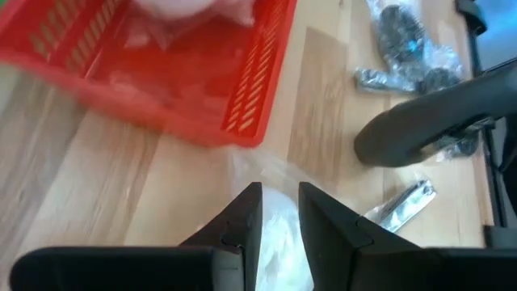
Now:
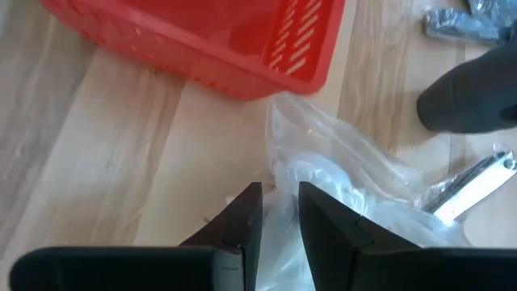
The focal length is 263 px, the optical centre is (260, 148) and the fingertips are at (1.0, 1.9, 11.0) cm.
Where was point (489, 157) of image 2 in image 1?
[414, 185]
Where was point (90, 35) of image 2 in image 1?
[85, 101]
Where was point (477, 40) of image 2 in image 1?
[398, 91]
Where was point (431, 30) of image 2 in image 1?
[361, 85]
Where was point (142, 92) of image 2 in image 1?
[125, 143]
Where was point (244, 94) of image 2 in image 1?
[208, 144]
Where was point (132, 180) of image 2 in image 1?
[115, 216]
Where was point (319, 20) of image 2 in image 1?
[262, 90]
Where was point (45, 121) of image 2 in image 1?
[42, 169]
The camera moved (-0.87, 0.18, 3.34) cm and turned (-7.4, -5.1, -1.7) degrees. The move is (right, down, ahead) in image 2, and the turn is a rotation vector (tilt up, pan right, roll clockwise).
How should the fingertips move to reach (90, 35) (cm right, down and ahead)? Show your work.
Same point in image 1: (85, 101)
Lens distortion: small
With the camera's turn undone = (85, 101) rotated by (7.4, 5.1, 1.7) degrees = (114, 64)
Parallax in y = 64 - 35 = 29 px
Pixels from centre = 64 - 148 = -84 px
Depth = (focal length * move down - pixels from centre * move ahead) / parallax = (263 * 0.18 - (-84) * 3.34) / 29 = (47.34 - (-280.56)) / 29 = 327.9 / 29 = 11.3 cm
Right of the camera = (x - centre x) * depth / focal length = (90 - 260) * 11.3 / 263 = -7.3 cm
Down from the camera = (y - centre y) * depth / focal length = (35 - 148) * 11.3 / 263 = -4.9 cm
Offset = (right, down, depth) - fingertips = (-7.3, -4.9, 11.3) - (1.0, 1.9, 11.0) = (-8.3, -6.8, 0.3) cm
If I closed now, would that point be between the fingertips? no
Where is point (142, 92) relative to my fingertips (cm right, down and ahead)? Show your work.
Same point in image 1: (125, 143)
Lens distortion: small
With the camera's turn undone = (125, 143) rotated by (7.4, 5.1, 1.7) degrees = (153, 106)
Parallax in y = 106 - 92 = 14 px
Pixels from centre = 106 - 148 = -42 px
Depth = (focal length * move down - pixels from centre * move ahead) / parallax = (263 * 0.18 - (-42) * 3.34) / 14 = (47.34 - (-140.28)) / 14 = 187.62 / 14 = 13.4 cm
Right of the camera = (x - centre x) * depth / focal length = (142 - 260) * 13.4 / 263 = -6.0 cm
Down from the camera = (y - centre y) * depth / focal length = (92 - 148) * 13.4 / 263 = -2.9 cm
Offset = (right, down, depth) - fingertips = (-6.0, -2.9, 13.4) - (1.0, 1.9, 11.0) = (-7.0, -4.8, 2.4) cm
If I closed now, would that point be between the fingertips? no
